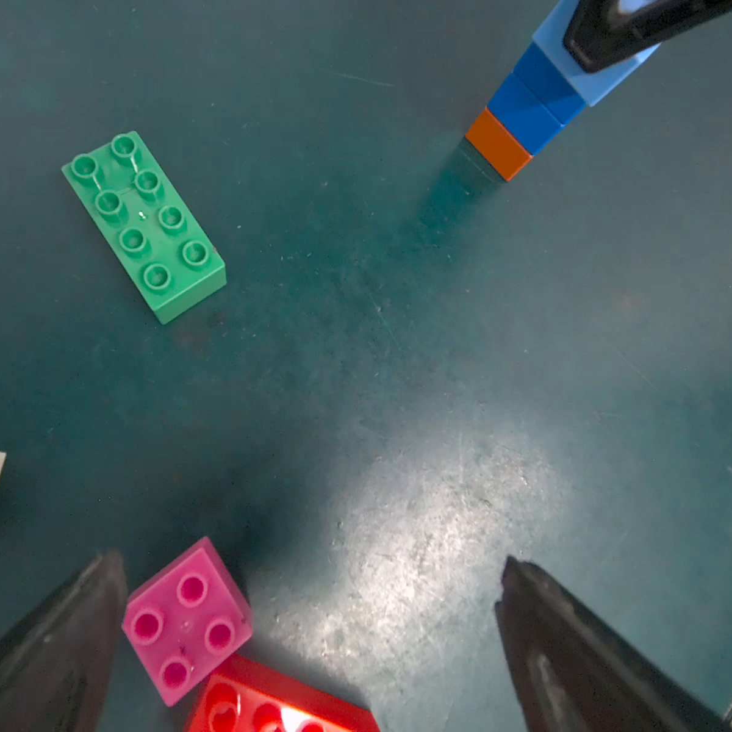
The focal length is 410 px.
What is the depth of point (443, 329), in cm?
18.2
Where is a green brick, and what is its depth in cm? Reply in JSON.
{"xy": [143, 224], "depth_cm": 15.3}
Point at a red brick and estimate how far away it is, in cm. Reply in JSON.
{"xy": [277, 704], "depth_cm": 13.0}
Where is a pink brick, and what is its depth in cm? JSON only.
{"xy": [186, 617], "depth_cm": 13.0}
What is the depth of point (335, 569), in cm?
15.6
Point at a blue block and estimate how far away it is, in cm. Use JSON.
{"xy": [528, 113], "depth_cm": 17.6}
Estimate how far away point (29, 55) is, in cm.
17.4
